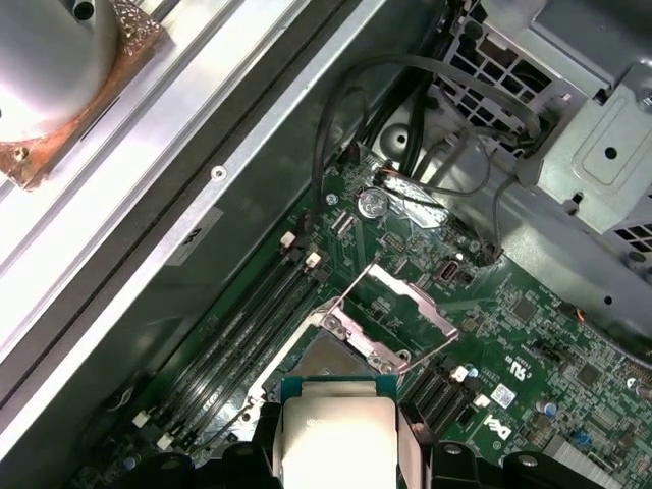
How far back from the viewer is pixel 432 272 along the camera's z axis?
269mm

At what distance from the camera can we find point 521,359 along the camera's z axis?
0.864 ft

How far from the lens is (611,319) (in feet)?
0.91

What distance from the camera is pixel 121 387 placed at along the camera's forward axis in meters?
0.24

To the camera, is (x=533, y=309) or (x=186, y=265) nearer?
(x=186, y=265)

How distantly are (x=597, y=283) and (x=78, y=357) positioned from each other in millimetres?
311

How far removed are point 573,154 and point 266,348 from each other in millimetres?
205

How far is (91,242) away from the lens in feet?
0.97

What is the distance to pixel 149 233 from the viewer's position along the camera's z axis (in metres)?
0.12

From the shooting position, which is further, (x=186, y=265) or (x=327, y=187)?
(x=327, y=187)

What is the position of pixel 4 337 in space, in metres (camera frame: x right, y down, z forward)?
(-0.232, 0.064, 0.287)

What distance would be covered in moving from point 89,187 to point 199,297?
5.54 inches

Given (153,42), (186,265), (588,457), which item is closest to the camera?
(186,265)

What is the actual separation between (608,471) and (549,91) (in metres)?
0.24

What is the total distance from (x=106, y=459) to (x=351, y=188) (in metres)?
0.24

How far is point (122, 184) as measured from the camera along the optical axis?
299 millimetres

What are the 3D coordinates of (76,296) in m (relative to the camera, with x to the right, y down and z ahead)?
(-0.074, 0.014, 0.118)

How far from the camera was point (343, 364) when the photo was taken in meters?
0.26

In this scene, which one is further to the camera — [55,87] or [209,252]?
[55,87]

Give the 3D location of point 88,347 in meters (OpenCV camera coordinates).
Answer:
(-0.071, 0.029, 0.119)

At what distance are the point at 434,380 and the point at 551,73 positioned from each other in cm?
18.8

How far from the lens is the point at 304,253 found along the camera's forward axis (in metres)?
0.27

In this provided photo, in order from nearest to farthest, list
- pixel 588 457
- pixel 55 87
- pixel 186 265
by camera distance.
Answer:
pixel 186 265, pixel 588 457, pixel 55 87
